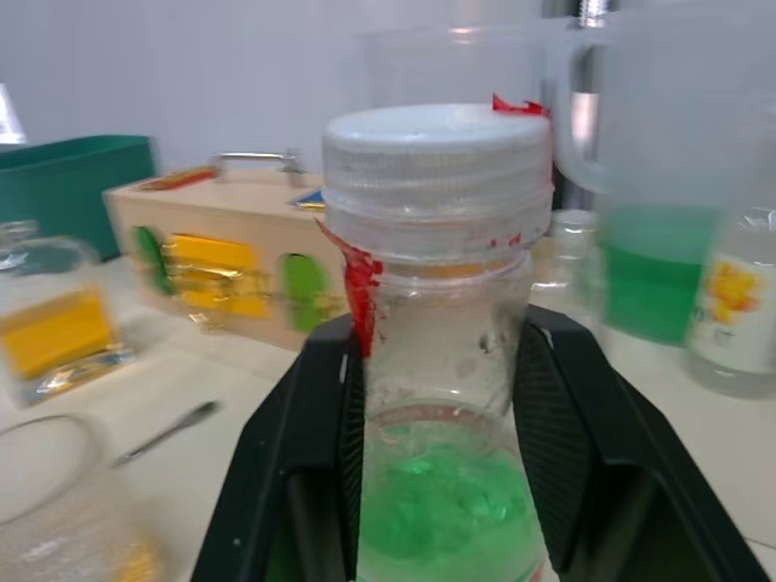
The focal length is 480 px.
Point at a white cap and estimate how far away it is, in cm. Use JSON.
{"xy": [432, 182], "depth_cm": 6.3}
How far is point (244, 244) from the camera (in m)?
0.414
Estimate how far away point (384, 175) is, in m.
0.064
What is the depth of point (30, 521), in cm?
18.0
